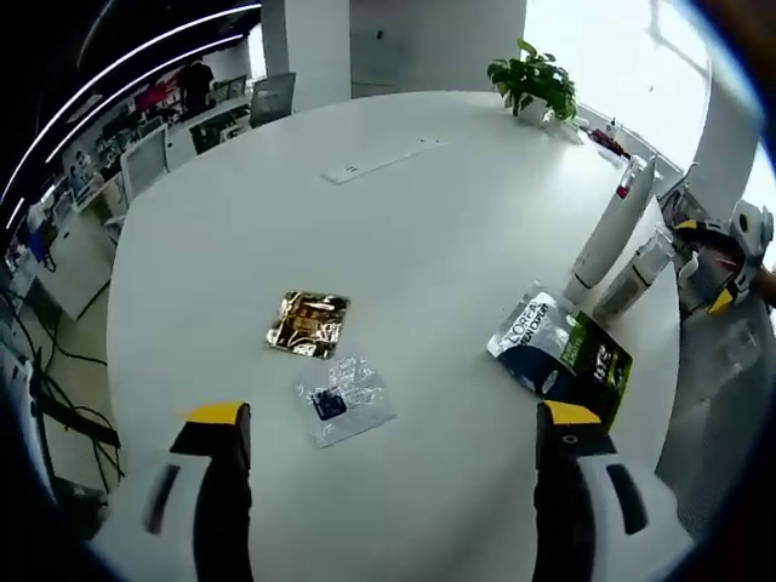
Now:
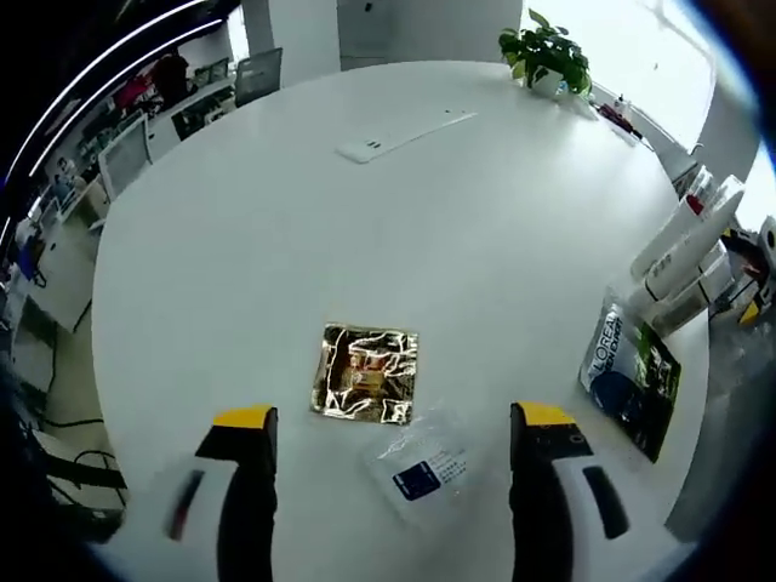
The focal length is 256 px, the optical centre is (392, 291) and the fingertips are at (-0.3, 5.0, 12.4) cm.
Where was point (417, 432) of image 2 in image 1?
[335, 366]
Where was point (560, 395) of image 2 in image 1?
[470, 358]
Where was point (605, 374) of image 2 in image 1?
[520, 346]
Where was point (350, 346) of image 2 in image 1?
[301, 302]
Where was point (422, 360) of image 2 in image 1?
[349, 317]
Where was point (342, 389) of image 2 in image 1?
[289, 331]
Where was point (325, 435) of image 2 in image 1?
[271, 362]
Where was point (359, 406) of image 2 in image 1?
[298, 344]
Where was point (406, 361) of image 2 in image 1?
[337, 316]
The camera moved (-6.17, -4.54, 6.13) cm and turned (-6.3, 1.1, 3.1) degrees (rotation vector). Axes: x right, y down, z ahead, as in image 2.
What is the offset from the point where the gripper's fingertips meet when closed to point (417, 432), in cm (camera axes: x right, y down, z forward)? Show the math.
In image 1: (335, 366)
Lens distortion: too large to triangulate
Depth by eye ≈ 13.8 cm
Right of the camera ≈ 1.5 cm
Down from the camera ≈ 8.6 cm
Offset = (right, down, depth) - fingertips = (1.5, 8.6, 13.8) - (-0.3, 5.0, 12.4) = (1.8, 3.6, 1.4) cm
Is that point where the fingertips would close? no
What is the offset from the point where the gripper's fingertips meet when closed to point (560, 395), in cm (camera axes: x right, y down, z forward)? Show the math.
In image 1: (470, 358)
Lens distortion: too large to triangulate
Depth by eye ≈ 14.3 cm
Right of the camera ≈ 12.1 cm
Down from the camera ≈ 7.5 cm
Offset = (right, down, depth) - fingertips = (12.1, 7.5, 14.3) - (-0.3, 5.0, 12.4) = (12.4, 2.5, 1.9) cm
Is that point where the fingertips would close? no
